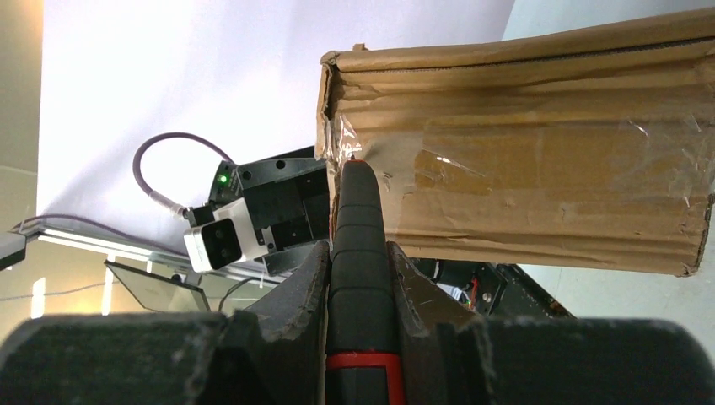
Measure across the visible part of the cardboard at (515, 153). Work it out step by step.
True size ≈ 12.2 cm
Edge pixels: (515, 40), (515, 261)
Size in the image = 261 − 40 = 221 px
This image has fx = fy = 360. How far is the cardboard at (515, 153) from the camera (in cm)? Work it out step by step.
Depth = focal length × true size ÷ size in the image = 360 × 12.2 ÷ 221 = 19.9 cm
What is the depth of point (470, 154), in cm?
21.3
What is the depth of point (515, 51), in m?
0.190
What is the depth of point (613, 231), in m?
0.189
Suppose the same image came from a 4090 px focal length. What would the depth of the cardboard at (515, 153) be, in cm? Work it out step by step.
Depth = focal length × true size ÷ size in the image = 4090 × 12.2 ÷ 221 = 225.8 cm
